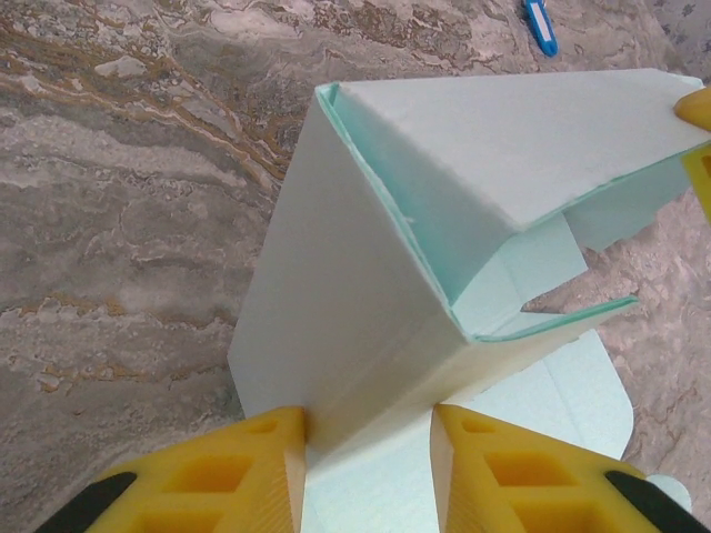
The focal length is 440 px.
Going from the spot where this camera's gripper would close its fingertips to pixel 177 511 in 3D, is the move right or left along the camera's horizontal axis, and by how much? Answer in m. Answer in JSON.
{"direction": "left", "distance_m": 0.026}

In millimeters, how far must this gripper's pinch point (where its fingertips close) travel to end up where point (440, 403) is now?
17

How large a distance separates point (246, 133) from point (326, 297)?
12.0 cm

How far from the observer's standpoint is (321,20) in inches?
8.41

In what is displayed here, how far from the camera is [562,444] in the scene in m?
0.071

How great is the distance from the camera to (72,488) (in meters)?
0.114

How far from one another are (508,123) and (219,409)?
11.8 cm

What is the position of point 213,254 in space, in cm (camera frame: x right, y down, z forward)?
(-5.1, -0.4, 15.2)

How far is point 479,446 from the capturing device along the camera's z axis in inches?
2.78

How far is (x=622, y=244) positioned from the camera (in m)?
0.302

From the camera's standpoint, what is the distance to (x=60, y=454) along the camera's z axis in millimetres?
115

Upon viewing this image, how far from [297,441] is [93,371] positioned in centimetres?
7.8

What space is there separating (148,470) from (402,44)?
0.789 ft

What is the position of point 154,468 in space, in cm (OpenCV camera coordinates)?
(-3.1, 3.0, 6.5)

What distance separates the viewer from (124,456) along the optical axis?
0.122 m

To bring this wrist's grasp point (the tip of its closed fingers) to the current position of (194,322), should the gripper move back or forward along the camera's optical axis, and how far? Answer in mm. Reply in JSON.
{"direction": "forward", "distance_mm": 50}

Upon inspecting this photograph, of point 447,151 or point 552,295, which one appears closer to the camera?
point 447,151

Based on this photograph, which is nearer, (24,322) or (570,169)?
(570,169)

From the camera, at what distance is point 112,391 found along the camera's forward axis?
0.410 ft

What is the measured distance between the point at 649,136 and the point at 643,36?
489 millimetres

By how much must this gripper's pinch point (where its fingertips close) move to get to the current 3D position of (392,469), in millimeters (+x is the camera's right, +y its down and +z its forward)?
(10, 39, 67)

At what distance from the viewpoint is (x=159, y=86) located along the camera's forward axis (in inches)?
6.29

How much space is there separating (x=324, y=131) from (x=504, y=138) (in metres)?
0.028

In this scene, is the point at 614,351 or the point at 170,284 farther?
the point at 614,351

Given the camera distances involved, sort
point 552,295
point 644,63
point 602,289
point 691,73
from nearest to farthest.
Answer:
point 552,295
point 602,289
point 644,63
point 691,73

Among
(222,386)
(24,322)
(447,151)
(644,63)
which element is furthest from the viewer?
(644,63)

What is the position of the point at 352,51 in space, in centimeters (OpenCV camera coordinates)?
(-0.4, -10.9, 21.9)
